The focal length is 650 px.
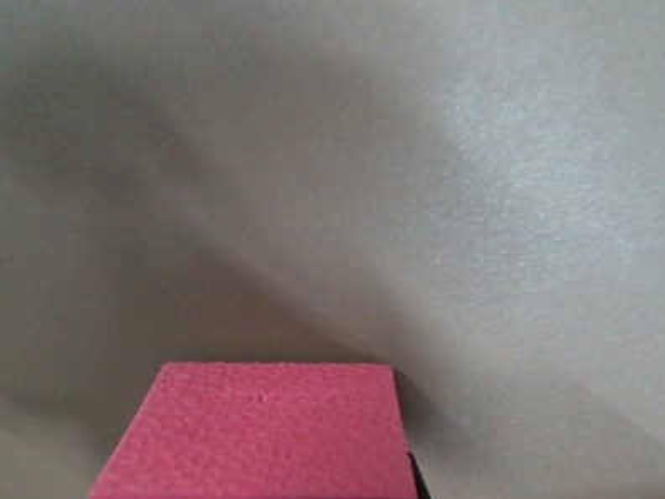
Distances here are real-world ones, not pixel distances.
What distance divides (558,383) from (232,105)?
111 mm

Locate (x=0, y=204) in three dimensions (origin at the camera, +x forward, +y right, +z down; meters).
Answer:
(0.164, -0.086, -0.012)

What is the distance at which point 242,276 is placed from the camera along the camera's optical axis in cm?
16.8

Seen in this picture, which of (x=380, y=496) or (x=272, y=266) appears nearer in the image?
(x=380, y=496)

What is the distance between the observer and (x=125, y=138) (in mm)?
160

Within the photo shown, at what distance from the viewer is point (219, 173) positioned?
0.530ft

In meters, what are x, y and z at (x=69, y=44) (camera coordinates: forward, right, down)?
(0.155, -0.064, -0.050)

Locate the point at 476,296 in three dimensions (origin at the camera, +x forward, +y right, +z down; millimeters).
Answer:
(168, 37, 12)

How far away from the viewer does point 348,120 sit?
158mm

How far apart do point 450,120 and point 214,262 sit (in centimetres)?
6.9

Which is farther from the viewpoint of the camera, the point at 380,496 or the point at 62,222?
the point at 62,222

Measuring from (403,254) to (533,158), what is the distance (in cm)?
3.9

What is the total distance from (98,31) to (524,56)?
0.102m

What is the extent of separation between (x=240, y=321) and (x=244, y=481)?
0.062 meters

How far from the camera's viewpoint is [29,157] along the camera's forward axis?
16.1 cm

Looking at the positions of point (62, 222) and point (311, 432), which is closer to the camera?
point (311, 432)

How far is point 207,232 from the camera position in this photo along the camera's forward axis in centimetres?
16.5

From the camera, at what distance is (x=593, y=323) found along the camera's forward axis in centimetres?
16.9

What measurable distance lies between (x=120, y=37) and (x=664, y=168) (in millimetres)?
136

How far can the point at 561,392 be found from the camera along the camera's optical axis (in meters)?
0.174

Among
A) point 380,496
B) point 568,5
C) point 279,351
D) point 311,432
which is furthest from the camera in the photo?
point 279,351

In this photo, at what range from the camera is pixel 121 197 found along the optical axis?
0.163 meters

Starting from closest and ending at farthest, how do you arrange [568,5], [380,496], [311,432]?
[380,496]
[311,432]
[568,5]
